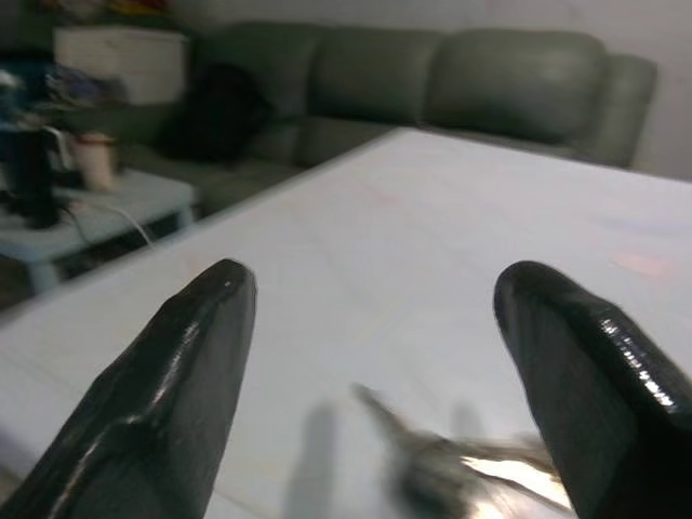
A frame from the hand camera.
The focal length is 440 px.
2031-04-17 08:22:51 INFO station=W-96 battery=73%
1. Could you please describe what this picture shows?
Two dark gripper fingers reach over a white tabletop with a blurry, shiny metallic object on it, while a green sofa and a small side table with items on it stand in the background.
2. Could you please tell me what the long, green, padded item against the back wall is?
It is a sofa.
3. For my depth test, please say which of the point at (429, 213) and the point at (281, 454) is the farther object.
The point at (429, 213)
4. At what distance from the camera does the point at pixel (454, 469) appear in millimeters?
197 mm
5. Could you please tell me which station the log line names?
Station W-96
